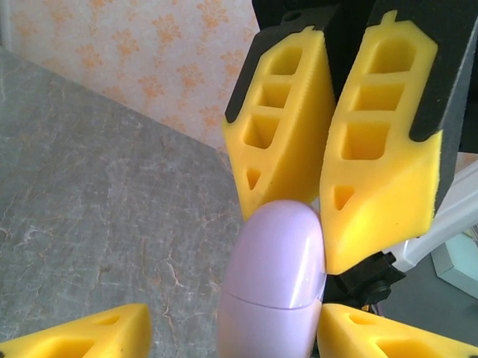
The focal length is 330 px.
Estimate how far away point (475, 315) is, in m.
0.641
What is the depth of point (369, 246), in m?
0.084
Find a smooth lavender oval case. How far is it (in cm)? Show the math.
Position in the image: (276, 275)
Edges: (222, 289), (320, 308)
Size in the image = √((320 − 222)² + (308 − 289)²) = 100 px
True size ≈ 2.4 cm
Depth = focal length × true size ÷ size in the image = 330 × 2.4 ÷ 100 = 7.9 cm
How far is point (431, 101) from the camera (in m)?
0.071
